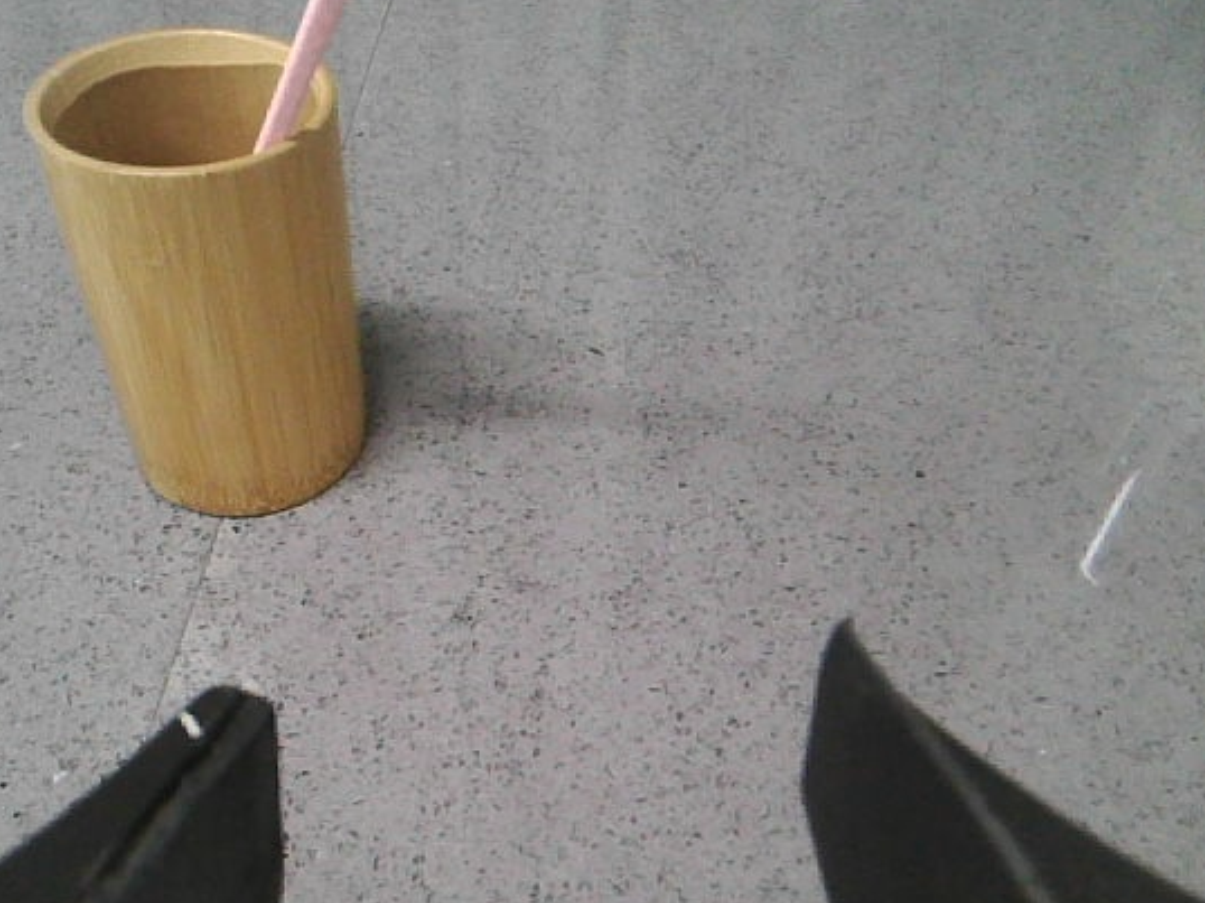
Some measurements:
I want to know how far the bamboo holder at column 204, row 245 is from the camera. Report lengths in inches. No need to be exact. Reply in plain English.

Looking through the camera, the bamboo holder at column 204, row 245 is about 11 in away.

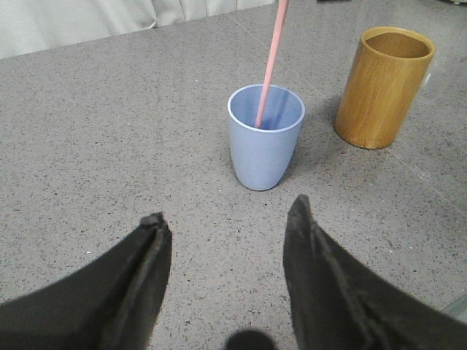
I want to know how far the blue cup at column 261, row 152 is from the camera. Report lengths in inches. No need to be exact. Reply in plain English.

Looking through the camera, the blue cup at column 261, row 152 is about 14 in away.

